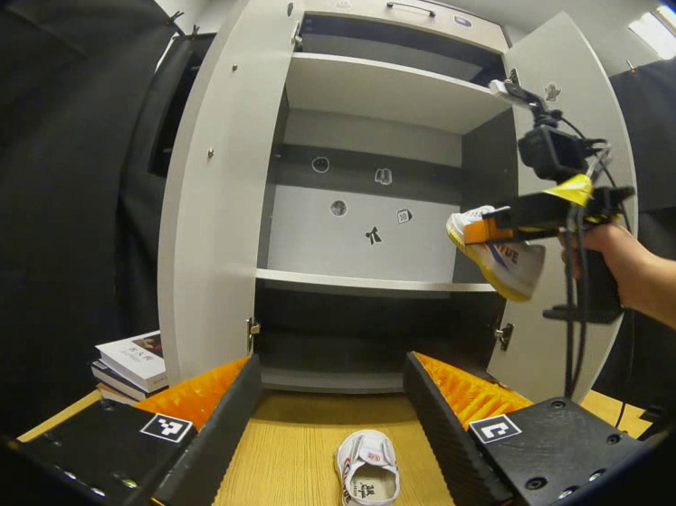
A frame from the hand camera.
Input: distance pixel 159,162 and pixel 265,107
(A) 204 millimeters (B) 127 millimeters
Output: (A) 204 millimeters
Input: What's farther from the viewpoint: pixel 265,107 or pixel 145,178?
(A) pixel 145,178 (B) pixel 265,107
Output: (A) pixel 145,178
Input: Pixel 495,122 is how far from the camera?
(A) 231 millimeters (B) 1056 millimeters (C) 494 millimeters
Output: (C) 494 millimeters
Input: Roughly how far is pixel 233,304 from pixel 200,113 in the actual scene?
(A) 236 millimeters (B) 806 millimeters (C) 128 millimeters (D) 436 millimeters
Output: (A) 236 millimeters
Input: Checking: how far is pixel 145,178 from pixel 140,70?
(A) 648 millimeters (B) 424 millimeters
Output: (B) 424 millimeters
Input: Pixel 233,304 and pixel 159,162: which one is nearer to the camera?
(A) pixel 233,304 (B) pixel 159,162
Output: (B) pixel 159,162
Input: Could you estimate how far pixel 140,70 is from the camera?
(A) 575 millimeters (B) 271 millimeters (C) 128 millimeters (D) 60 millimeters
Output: (A) 575 millimeters
